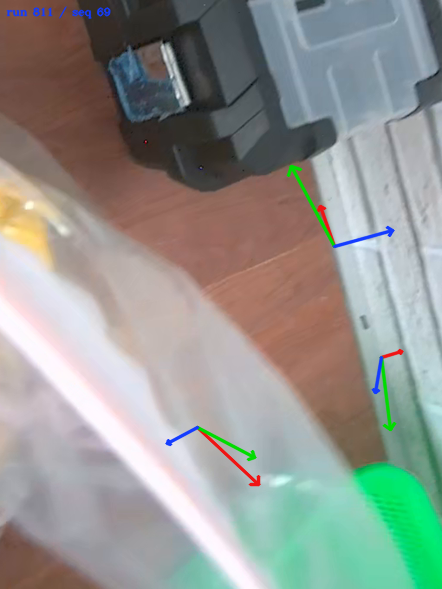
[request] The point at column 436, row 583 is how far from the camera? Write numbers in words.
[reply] sixty-two centimetres
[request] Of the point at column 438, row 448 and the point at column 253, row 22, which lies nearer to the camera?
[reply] the point at column 253, row 22
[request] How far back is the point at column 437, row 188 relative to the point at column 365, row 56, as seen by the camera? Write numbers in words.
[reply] sixteen centimetres
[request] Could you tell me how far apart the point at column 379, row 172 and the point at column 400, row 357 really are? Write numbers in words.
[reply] twenty centimetres
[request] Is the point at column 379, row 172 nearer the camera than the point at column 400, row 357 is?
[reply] yep
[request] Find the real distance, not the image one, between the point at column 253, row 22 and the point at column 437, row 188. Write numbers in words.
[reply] twenty-six centimetres
